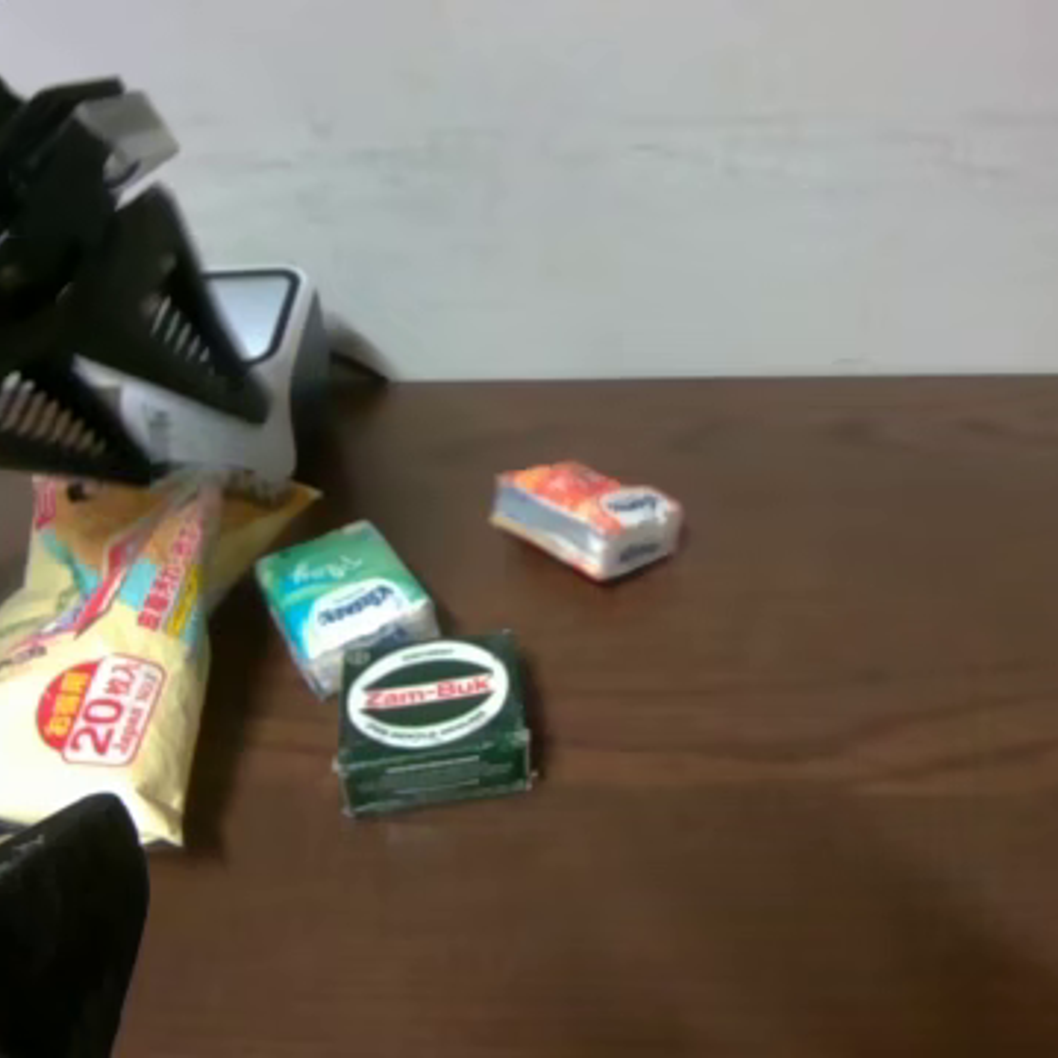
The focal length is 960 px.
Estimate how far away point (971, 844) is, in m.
0.291
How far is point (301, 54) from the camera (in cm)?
52.4
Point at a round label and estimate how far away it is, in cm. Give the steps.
Position in the image: (427, 695)
Edge pixels: (347, 709), (506, 682)
Apparent span = sqrt((506 - 347)^2 + (709 - 682)^2) = 161 px
True span ≈ 5.4 cm
Depth = focal length * true span / apparent span = 960 * 5.4 / 161 = 32.2 cm
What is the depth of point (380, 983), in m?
0.263
